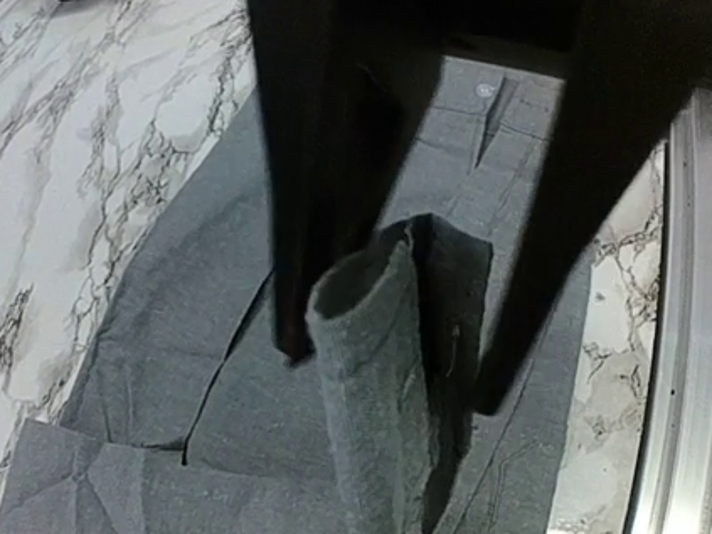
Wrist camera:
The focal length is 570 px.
Distance of the point at (497, 59) from the lens? No need to be exact.
=> 125 mm
What is the depth value of the point at (690, 381)? No need to be exact.
=> 271 mm
Please give distance of the point at (480, 428) from the point at (468, 189). No need to be exact.
=> 141 mm
Does the point at (468, 189) appear closer to the camera than the point at (579, 401) in this picture?
=> nope
How far back from the lens is the point at (611, 448)? No need to be exact.
=> 260 mm
Guess how far the point at (480, 428) is from the lens. No need to be exact.
=> 261 mm
How far off is the point at (106, 346) from whoever took this picture? No need to be exact.
=> 293 mm
